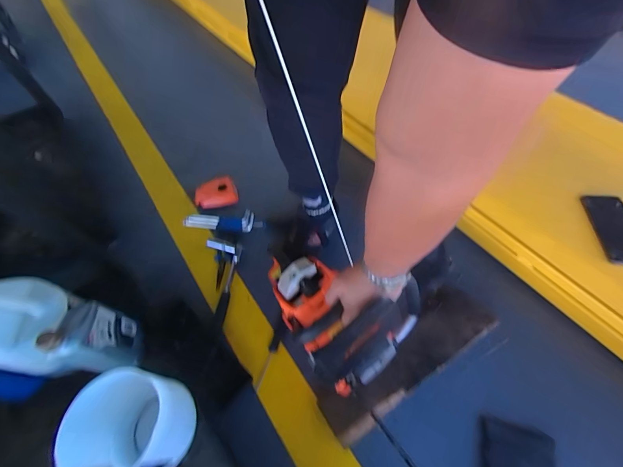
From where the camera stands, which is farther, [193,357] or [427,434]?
[193,357]

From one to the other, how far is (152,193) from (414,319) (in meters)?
0.980

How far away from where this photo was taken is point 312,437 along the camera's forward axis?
63.7cm

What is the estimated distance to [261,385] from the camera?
0.694 meters

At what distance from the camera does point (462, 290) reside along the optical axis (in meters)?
0.774

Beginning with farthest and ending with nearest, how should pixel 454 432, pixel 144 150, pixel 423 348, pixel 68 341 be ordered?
pixel 144 150 → pixel 423 348 → pixel 454 432 → pixel 68 341

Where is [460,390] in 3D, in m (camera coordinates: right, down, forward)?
(0.306, 0.322, 0.647)

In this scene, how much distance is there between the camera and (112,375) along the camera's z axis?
52.0cm

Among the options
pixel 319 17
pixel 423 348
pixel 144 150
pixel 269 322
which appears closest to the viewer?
pixel 319 17

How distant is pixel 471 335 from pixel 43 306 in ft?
2.823

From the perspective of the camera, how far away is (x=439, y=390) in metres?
0.652

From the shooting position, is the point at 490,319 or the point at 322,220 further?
the point at 322,220

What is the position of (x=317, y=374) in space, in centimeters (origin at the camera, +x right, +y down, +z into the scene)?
(1.4, 31.3, 69.7)

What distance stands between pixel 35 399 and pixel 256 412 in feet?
1.485

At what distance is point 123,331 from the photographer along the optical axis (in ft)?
2.180

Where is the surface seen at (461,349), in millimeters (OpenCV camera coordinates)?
(318, 246, 666)

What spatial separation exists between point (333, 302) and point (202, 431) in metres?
0.376

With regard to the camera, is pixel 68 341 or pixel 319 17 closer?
pixel 319 17

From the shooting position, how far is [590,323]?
2.072 ft

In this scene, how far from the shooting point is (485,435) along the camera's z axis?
614 mm

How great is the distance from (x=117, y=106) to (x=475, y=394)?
1.607m

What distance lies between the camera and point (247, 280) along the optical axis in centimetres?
84.1

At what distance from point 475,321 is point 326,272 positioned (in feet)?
1.193
